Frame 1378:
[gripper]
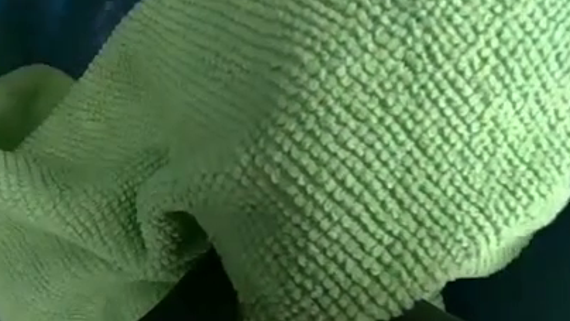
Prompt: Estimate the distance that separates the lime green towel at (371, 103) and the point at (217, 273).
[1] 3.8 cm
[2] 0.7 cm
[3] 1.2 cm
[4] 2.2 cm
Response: [1]

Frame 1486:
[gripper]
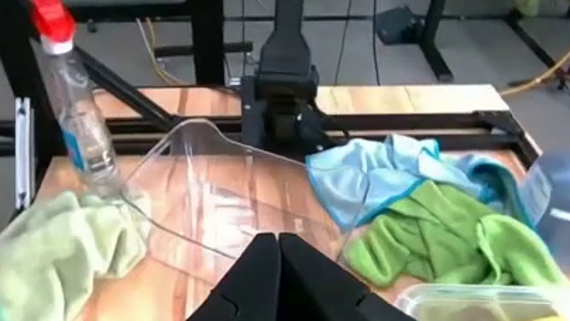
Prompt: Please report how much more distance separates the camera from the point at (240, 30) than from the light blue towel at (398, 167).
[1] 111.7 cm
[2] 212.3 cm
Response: [2]

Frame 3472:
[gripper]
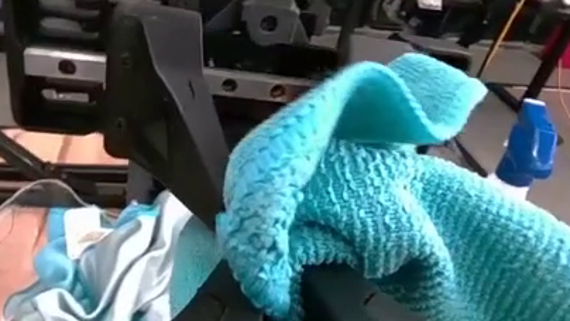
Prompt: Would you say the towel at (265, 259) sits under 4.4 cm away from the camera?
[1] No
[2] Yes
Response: [1]

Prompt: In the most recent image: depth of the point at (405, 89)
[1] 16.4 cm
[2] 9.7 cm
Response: [2]

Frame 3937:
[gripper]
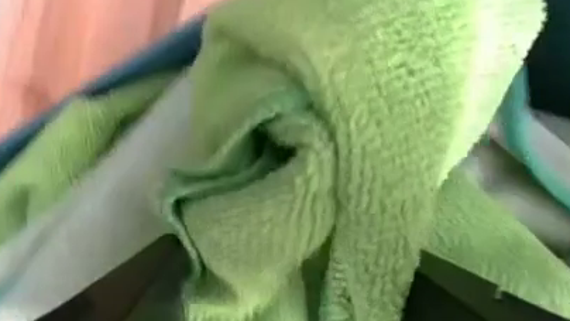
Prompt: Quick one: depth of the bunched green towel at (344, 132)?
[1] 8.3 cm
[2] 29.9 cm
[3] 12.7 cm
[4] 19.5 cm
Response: [1]

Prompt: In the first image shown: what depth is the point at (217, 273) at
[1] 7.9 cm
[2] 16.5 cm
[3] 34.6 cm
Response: [1]

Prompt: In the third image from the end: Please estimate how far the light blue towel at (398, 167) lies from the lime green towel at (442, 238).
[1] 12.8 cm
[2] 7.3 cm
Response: [1]

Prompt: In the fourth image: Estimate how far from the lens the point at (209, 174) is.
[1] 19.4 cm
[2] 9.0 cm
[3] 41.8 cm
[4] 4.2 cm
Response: [2]

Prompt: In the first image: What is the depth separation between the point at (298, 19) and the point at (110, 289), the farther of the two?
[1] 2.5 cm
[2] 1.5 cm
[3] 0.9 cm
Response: [1]

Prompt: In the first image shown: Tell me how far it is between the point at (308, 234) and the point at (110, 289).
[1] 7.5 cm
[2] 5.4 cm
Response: [2]

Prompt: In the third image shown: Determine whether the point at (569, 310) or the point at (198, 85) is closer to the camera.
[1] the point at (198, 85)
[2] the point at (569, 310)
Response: [2]

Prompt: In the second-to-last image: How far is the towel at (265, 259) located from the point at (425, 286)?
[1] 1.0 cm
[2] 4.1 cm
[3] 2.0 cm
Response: [2]

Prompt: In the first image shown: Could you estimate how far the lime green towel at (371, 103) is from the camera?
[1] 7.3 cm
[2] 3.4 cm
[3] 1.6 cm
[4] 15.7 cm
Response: [1]

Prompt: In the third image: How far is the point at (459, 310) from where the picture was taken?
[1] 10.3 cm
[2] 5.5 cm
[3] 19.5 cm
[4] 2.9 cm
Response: [1]

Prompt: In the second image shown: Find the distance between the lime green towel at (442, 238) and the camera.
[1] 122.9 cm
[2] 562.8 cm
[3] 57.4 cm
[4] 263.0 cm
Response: [3]

